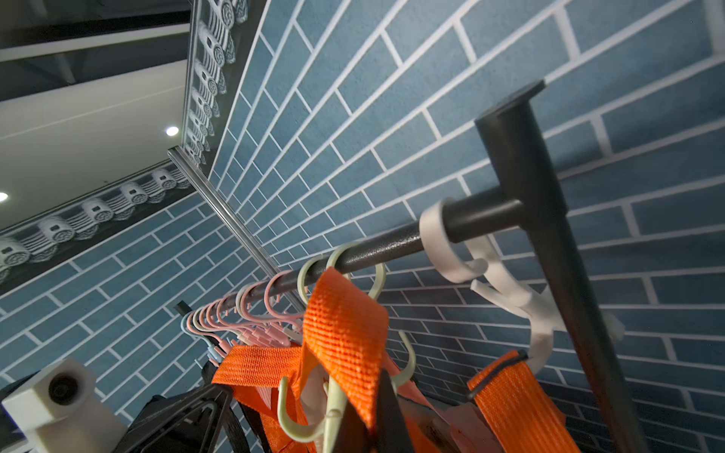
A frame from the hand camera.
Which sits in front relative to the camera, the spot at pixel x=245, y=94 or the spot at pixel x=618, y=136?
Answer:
The spot at pixel x=618, y=136.
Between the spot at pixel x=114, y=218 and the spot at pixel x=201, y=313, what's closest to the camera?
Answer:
The spot at pixel x=201, y=313.
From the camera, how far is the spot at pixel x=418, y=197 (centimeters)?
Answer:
36 centimetres.
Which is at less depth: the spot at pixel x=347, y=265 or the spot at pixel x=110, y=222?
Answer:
The spot at pixel x=347, y=265.
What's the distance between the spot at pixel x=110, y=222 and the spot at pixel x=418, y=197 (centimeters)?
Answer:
77 centimetres.
